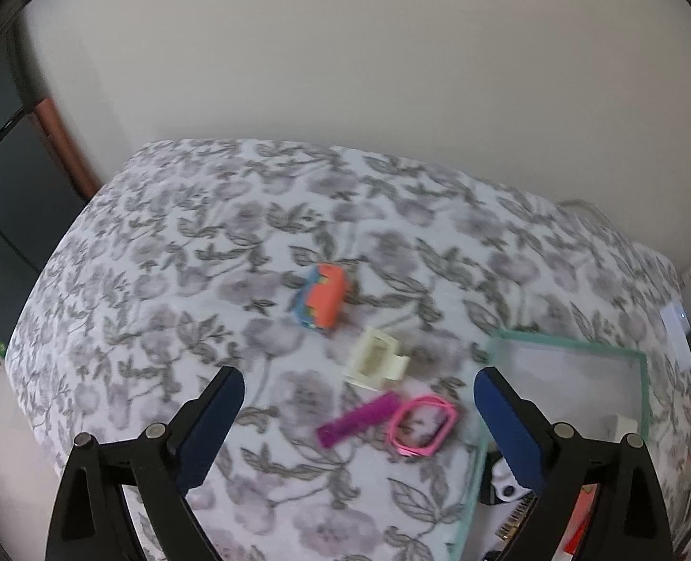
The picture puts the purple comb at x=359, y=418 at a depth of 239 millimetres.
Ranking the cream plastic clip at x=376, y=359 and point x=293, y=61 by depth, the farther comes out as point x=293, y=61.
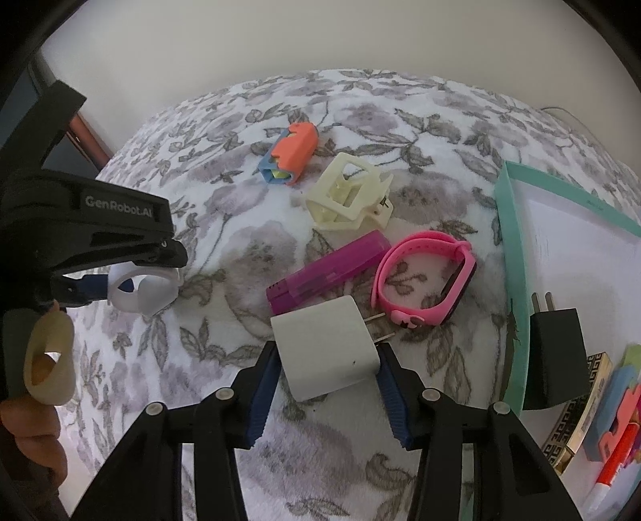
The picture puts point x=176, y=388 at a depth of 141 millimetres.
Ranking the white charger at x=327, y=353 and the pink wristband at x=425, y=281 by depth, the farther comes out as the pink wristband.
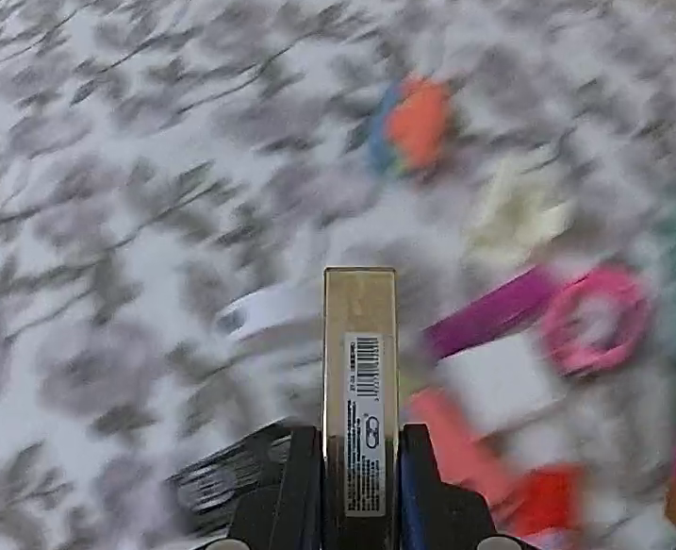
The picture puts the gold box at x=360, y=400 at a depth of 113 millimetres.
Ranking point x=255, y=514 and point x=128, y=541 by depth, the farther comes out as point x=128, y=541.
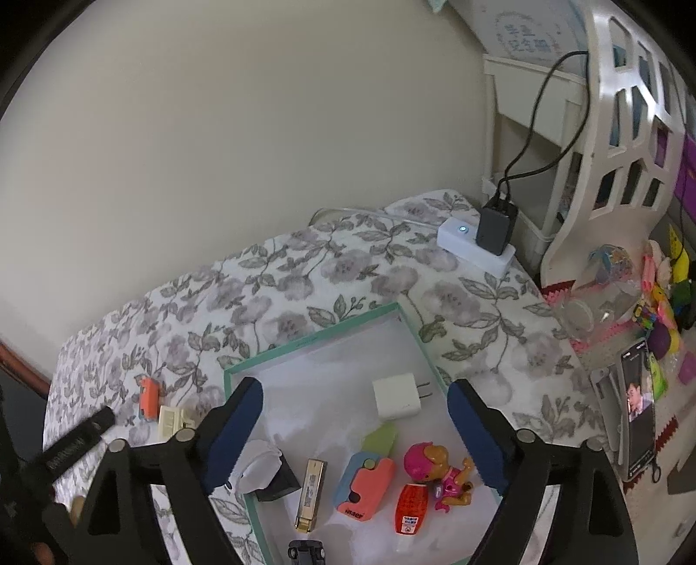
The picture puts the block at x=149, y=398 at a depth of 307 millimetres.
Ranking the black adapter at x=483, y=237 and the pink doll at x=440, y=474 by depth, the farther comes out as the black adapter.
